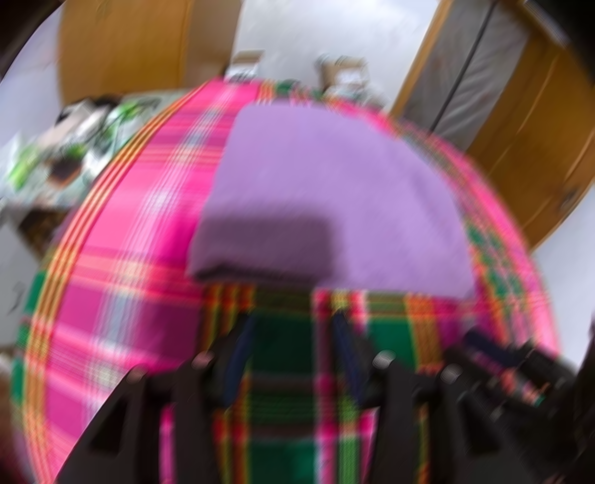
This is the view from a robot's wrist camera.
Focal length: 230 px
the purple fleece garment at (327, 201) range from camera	13 cm
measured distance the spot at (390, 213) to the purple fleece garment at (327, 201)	5 cm
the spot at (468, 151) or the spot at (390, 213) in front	The spot at (390, 213)
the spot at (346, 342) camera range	9 cm
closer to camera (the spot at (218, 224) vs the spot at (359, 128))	The spot at (218, 224)
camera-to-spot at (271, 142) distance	16 cm
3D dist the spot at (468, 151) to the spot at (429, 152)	156 cm
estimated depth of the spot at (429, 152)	38 cm
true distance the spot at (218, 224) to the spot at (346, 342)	9 cm
